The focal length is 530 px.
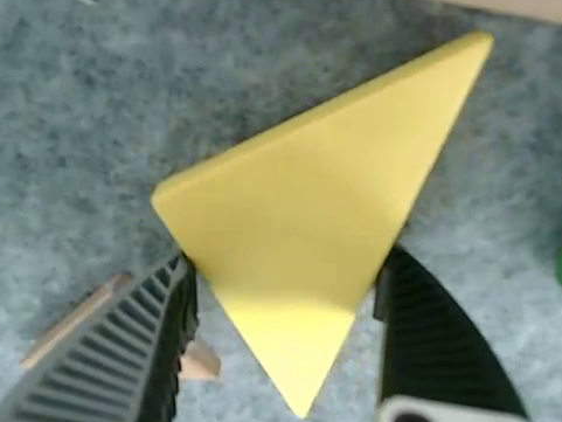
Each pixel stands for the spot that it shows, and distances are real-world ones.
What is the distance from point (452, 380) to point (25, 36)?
106 millimetres

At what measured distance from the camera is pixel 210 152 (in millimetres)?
121

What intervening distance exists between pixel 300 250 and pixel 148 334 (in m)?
0.04

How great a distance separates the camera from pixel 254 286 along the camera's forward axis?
5.08 inches

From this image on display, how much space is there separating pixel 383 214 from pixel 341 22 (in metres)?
0.04

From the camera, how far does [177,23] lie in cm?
10.8

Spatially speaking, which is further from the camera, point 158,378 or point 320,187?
point 320,187

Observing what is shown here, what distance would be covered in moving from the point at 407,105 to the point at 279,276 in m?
0.05

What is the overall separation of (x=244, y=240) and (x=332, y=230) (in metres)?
0.02

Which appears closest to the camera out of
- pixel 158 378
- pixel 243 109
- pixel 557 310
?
pixel 158 378

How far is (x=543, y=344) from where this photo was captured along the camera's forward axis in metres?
0.15

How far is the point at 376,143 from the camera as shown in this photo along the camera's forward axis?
4.44 inches

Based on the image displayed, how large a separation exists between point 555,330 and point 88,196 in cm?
12.6

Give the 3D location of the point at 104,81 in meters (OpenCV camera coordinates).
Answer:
(-0.038, -0.028, 0.113)

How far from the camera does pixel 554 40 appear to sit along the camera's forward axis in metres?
0.11

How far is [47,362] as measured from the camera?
0.09 meters

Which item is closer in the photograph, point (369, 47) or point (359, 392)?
point (369, 47)

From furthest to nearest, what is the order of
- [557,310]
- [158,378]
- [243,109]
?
[557,310] → [243,109] → [158,378]

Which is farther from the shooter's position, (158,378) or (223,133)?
(223,133)

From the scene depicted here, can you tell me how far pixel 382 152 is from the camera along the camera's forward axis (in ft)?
0.37

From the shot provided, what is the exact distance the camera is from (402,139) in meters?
0.11

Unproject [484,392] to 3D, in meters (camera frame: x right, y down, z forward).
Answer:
(0.033, 0.029, 0.087)

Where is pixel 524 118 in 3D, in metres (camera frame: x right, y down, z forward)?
(0.053, -0.020, 0.118)
